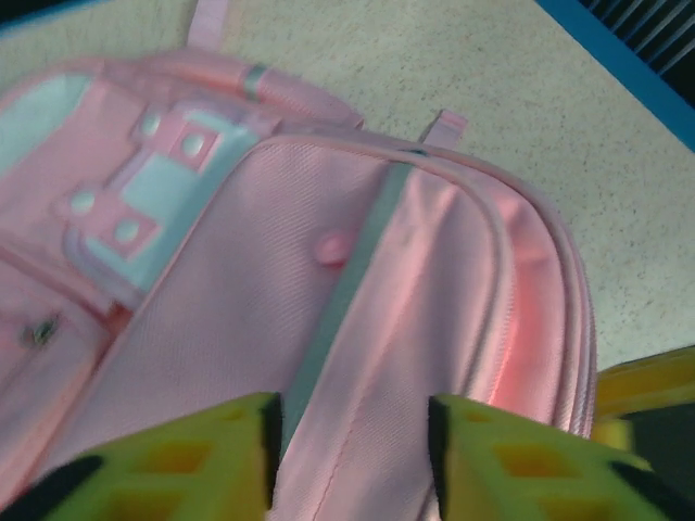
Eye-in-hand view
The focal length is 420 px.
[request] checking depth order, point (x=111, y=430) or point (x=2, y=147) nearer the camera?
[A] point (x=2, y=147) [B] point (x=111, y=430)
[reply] [B] point (x=111, y=430)
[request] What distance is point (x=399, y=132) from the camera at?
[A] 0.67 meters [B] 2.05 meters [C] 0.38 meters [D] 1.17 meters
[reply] [C] 0.38 meters
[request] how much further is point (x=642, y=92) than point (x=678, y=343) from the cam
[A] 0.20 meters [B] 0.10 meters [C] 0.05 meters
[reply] [B] 0.10 meters
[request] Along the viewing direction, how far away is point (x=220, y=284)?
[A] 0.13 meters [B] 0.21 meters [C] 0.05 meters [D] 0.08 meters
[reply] [B] 0.21 meters
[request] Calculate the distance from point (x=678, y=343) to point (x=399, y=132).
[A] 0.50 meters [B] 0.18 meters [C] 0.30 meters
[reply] [C] 0.30 meters
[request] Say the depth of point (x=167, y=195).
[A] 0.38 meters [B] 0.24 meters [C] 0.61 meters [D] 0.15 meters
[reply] [B] 0.24 meters
